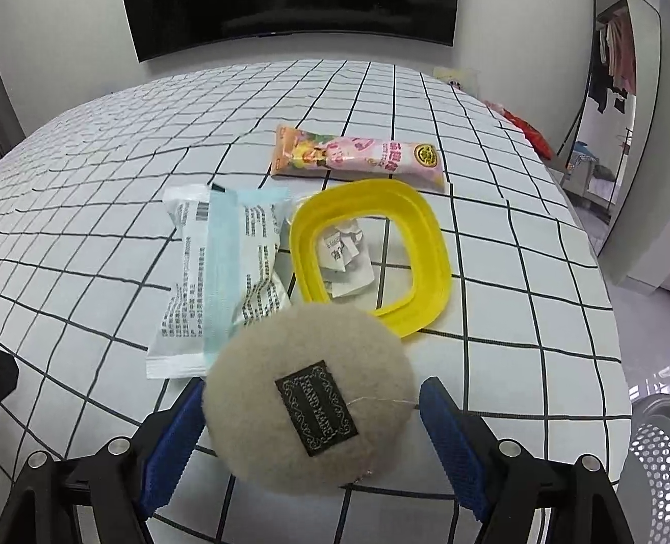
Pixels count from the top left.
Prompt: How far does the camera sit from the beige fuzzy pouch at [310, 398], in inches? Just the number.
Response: 3.2

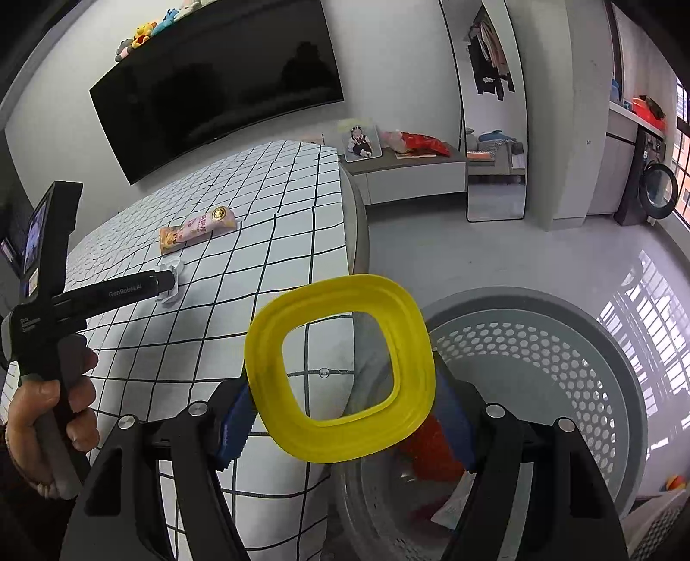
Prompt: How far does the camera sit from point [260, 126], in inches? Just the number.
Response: 45.1

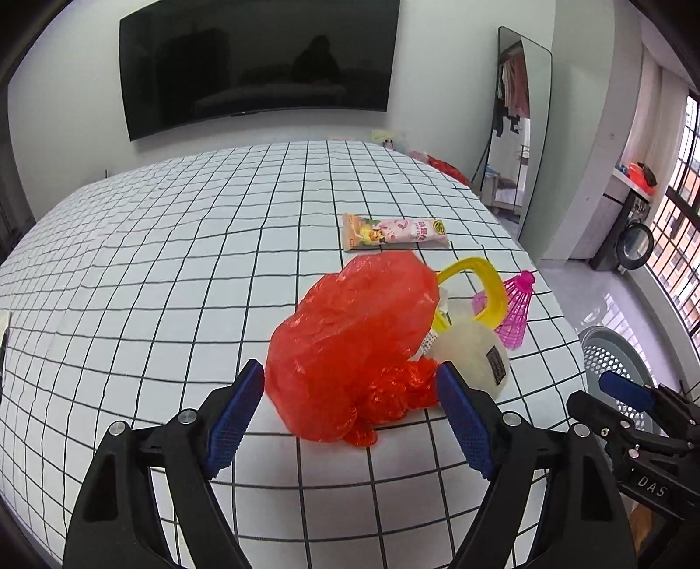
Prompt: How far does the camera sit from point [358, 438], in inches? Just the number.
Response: 5.9

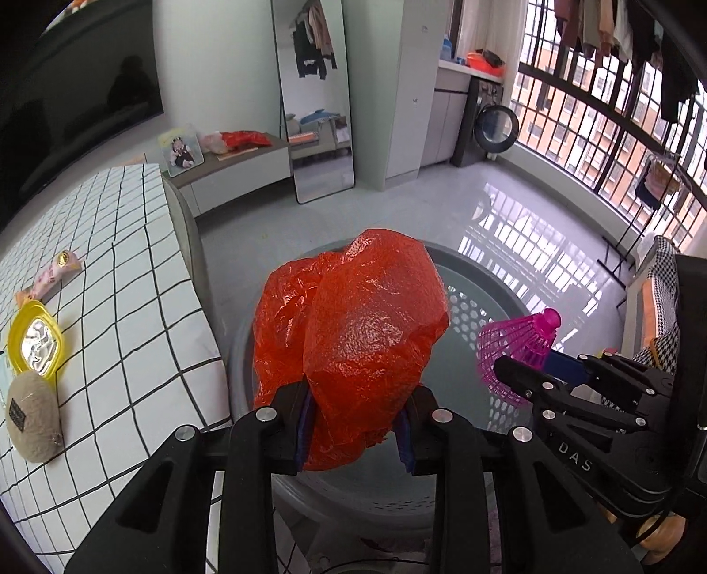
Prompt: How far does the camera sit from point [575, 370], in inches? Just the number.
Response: 5.1

